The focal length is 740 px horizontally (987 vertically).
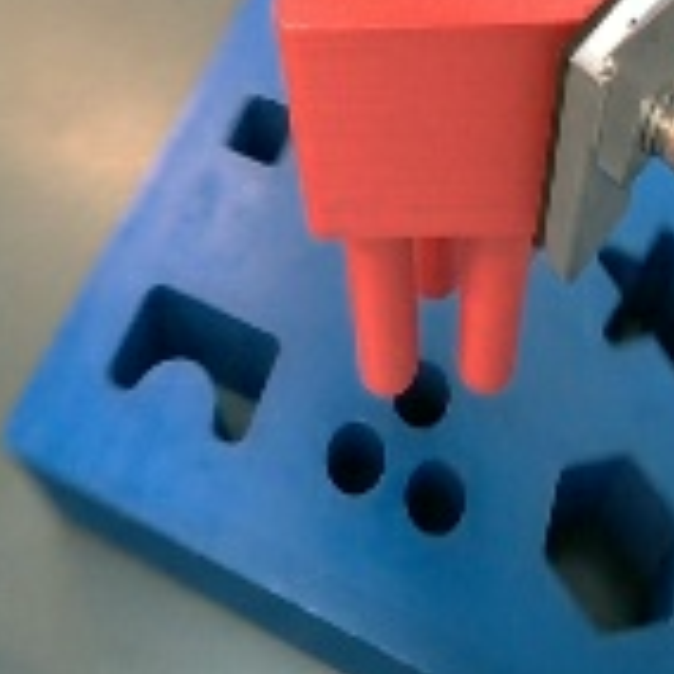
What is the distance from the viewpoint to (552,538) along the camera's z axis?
0.263m

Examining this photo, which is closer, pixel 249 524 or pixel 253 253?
pixel 249 524

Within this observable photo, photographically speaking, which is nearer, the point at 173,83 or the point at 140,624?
the point at 140,624

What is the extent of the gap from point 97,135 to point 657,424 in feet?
0.896

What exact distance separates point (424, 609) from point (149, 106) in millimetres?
242

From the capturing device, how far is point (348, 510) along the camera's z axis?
0.753ft

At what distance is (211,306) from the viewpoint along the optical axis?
10.30 inches

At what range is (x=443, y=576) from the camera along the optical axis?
8.63 inches

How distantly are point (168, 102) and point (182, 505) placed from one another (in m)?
0.190

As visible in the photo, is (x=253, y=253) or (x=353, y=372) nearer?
(x=353, y=372)

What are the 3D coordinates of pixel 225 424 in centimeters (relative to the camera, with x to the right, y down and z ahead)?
(-3.7, 2.2, 25.9)

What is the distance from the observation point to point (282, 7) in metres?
0.110

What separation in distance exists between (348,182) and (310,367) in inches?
4.92

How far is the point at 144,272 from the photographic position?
26.9cm

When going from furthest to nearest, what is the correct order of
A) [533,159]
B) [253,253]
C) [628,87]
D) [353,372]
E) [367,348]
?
[253,253]
[353,372]
[367,348]
[533,159]
[628,87]

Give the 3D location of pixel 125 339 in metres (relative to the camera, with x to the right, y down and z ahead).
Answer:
(-0.071, 0.000, 0.260)

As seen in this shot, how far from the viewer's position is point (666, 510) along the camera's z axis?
0.225m

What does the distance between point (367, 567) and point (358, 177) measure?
119 mm

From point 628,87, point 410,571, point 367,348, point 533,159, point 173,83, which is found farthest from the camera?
point 173,83

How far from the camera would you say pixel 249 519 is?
23.1cm

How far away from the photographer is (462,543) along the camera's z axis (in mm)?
223

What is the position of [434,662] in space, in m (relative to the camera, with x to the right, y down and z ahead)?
(0.028, 0.068, 0.211)

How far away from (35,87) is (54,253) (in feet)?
0.269
